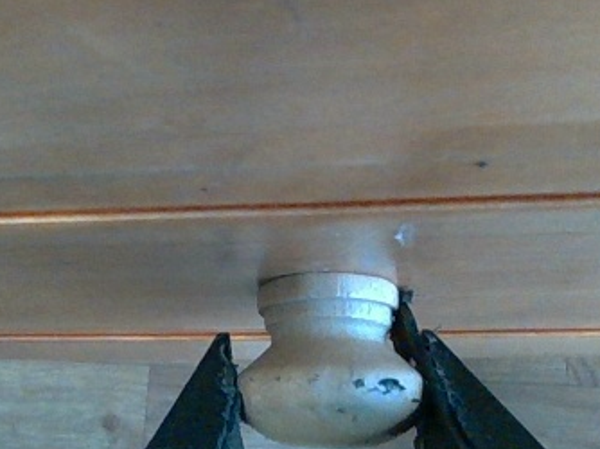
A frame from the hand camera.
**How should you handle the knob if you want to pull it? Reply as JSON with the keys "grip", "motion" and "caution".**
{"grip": "close both fingers evenly around the knob", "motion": "pull slowly and straight away from the wooden surface", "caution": "stop if it resists, and avoid scraping its worn finish"}

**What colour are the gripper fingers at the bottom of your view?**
Your gripper fingers are black.

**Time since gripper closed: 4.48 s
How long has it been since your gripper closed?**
It has been 4.48 s since the gripper closed.

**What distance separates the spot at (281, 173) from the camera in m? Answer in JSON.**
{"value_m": 0.061}

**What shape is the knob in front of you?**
The knob is rounded and bulbous, with a narrower neck where it meets the wood.

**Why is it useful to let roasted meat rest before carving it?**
Resting helps the meat hold on to its juices, so less runs out when it is carved.

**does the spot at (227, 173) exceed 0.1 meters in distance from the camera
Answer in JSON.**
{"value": false}

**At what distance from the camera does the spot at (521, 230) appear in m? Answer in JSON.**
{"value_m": 0.073}

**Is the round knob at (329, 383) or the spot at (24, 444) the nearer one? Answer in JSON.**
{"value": "round knob at (329, 383)"}

